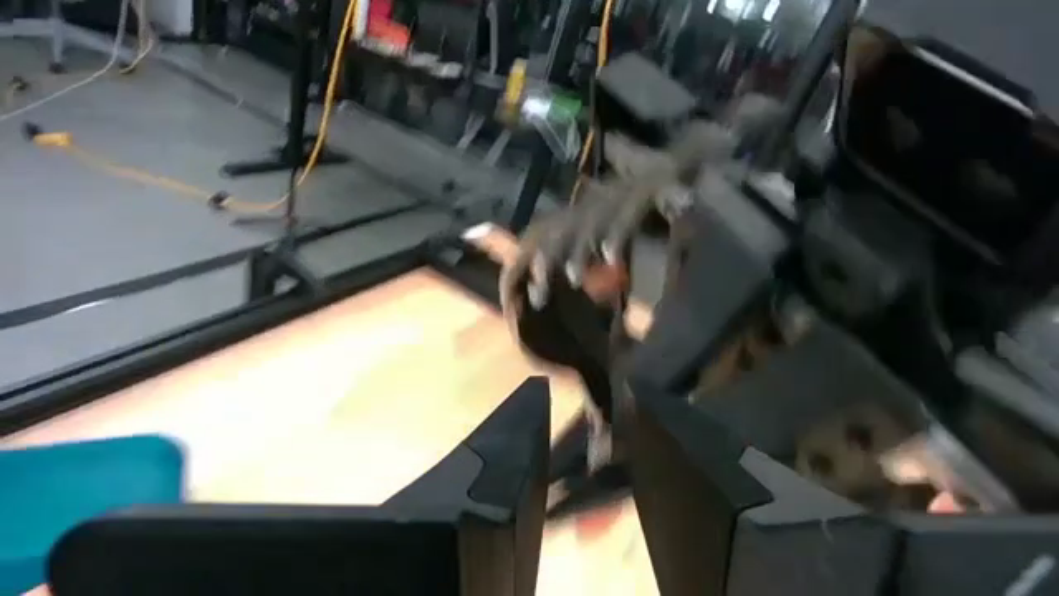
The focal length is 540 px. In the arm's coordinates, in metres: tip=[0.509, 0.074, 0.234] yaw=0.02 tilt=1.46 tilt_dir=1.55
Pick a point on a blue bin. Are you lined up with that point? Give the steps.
Blue bin: at (68, 480)
Where the gripper would land if lowered vertically: below the picture
Offset right in the picture: about -0.178 m
Offset up in the picture: about 0.094 m
Picture right, in the arm's axes = (cos(yaw), sin(yaw)) = (cos(0.02), sin(0.02)) = (1.000, 0.020)
Picture up, in the arm's axes = (-sin(yaw), cos(yaw)) = (-0.020, 1.000)
Move = offset right * picture right + offset up * picture up = -0.178 * (1.000, 0.020) + 0.094 * (-0.020, 1.000) = (-0.180, 0.090) m
New position = tip + move = (0.509, 0.074) + (-0.180, 0.090) = (0.329, 0.164) m
Length of the move = sqrt((-0.180)^2 + 0.090^2) = 0.201 m
Lined up (within 0.02 m)? 0.201 >= 0.02, so no
